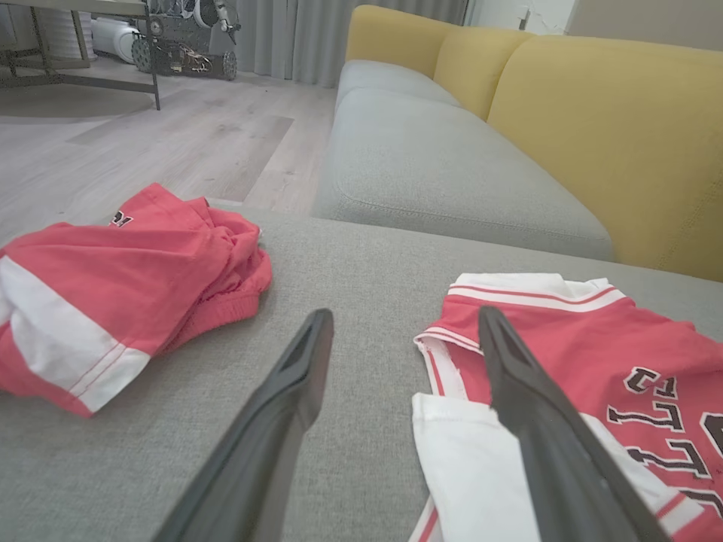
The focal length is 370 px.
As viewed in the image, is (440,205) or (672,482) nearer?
(672,482)

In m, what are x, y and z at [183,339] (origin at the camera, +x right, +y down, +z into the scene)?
(-0.111, 0.043, 0.241)

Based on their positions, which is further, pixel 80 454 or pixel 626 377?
pixel 626 377

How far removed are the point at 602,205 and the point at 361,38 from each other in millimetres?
2350

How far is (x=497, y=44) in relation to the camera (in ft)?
4.990

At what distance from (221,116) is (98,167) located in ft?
2.944

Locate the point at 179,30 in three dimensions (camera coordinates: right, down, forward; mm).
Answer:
(-1291, -1719, 2784)

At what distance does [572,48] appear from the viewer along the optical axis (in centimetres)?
100.8

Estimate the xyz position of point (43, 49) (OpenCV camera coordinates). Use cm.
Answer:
(-167.5, -117.1, 206.9)

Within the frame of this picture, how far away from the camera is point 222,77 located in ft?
9.561

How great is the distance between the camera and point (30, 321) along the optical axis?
0.620 ft

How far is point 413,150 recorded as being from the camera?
0.769 metres

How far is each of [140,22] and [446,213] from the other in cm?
304.6

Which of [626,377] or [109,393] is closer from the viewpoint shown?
[109,393]

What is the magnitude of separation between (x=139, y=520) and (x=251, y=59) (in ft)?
12.503

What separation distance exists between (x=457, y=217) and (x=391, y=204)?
0.113 metres

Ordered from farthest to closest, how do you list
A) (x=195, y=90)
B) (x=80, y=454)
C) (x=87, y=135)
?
1. (x=195, y=90)
2. (x=87, y=135)
3. (x=80, y=454)

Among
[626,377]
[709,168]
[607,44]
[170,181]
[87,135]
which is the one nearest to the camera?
[626,377]

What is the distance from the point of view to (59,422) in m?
0.200

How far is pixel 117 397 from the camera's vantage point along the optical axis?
0.214 m

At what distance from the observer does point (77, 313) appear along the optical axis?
20.0cm

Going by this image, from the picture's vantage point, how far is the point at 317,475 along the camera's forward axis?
0.187 metres

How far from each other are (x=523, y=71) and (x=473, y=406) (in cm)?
137.1
